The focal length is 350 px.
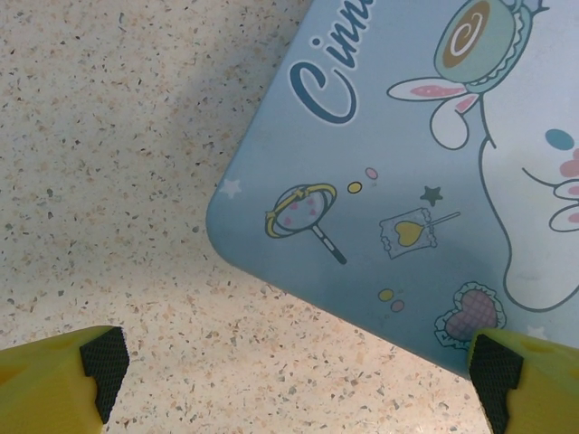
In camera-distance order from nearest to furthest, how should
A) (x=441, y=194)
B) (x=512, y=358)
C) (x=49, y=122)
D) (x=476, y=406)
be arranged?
(x=512, y=358) → (x=441, y=194) → (x=476, y=406) → (x=49, y=122)

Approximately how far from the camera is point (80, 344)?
0.08 m

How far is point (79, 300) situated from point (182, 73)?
12.8 centimetres

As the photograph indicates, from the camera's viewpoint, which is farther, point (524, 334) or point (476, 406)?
point (476, 406)

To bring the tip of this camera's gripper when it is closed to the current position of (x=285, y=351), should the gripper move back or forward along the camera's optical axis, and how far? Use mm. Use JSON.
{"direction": "forward", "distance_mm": 73}

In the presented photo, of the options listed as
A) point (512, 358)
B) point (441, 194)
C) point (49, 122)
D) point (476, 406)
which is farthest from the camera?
point (49, 122)

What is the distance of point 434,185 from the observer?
0.319 ft

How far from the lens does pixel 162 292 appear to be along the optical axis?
0.17 meters

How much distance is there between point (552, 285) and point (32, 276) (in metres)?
0.22

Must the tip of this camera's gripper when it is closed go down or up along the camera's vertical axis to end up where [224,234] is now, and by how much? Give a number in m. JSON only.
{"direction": "up", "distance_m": 0.029}

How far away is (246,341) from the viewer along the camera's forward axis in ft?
0.55

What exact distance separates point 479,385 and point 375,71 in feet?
0.29

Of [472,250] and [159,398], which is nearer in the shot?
[472,250]

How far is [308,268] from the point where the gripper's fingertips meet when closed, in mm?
21

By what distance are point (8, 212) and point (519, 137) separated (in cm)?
22.7

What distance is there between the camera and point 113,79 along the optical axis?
0.19 metres

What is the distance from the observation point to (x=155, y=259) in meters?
0.17

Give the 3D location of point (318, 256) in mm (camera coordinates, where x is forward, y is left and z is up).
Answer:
(96, -8, -11)

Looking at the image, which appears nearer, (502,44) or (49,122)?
(502,44)

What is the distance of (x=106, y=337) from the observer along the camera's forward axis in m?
0.09

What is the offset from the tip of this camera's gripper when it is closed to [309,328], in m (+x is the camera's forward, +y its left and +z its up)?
(0.074, -0.008, -0.019)

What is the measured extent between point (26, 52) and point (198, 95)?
0.10 metres

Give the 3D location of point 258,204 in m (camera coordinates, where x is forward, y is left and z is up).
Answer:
(0.098, 0.009, 0.003)

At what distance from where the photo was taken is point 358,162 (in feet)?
0.32

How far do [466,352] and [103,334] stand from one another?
0.09 m

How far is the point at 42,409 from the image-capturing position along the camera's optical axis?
66mm

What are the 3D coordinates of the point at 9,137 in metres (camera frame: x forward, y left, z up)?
(0.186, 0.150, 0.042)
